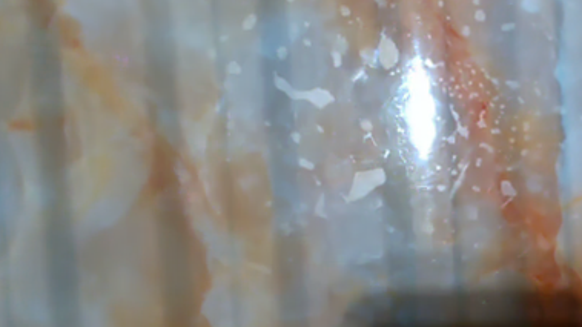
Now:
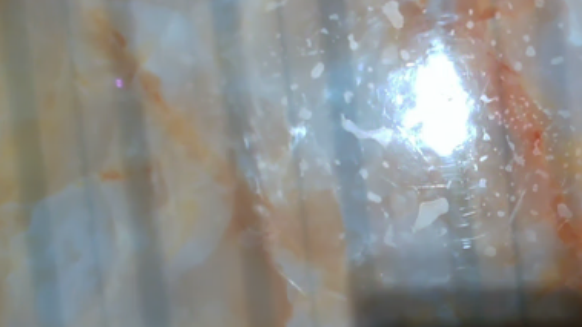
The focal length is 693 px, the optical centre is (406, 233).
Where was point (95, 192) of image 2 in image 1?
[2, 142]
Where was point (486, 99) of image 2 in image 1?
[430, 63]
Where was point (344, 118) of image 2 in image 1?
[277, 76]
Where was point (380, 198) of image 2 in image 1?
[312, 165]
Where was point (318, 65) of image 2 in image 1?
[250, 16]
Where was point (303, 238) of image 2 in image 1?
[226, 204]
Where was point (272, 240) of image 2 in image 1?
[193, 204]
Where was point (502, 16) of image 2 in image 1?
out of view
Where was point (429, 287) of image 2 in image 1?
[360, 263]
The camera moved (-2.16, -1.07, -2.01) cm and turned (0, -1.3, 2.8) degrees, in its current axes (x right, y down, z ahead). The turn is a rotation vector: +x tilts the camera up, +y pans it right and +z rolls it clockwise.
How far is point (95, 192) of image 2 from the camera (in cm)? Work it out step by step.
Match in image 1: (2, 142)
Lens distortion: small
Corrected for the turn = (2, 142) rotated by (0, 1.3, -2.8) degrees = (19, 162)
Shift in x = 19 - 95 = -76 px
Pixels from centre = 19 - 406 = -387 px
Depth = (focal length × move right - pixels from centre × move ahead) / shift = (693 × (-2.16) - (-387) × (-2.01)) / (-76) = (-1496.88 - 777.87) / (-76) = -2274.75 / (-76) = 29.9 cm
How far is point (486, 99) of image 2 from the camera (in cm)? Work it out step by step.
Match in image 1: (430, 63)
Lens distortion: small
Corrected for the turn = (430, 63) rotated by (0, 1.3, -2.8) degrees = (437, 61)
Shift in x = 437 - 486 = -49 px
Pixels from centre = 437 - 406 = 31 px
Depth = (focal length × move right - pixels from centre × move ahead) / shift = (693 × (-2.16) - 31 × (-2.01)) / (-49) = (-1496.88 - (-62.31)) / (-49) = -1434.57 / (-49) = 29.3 cm
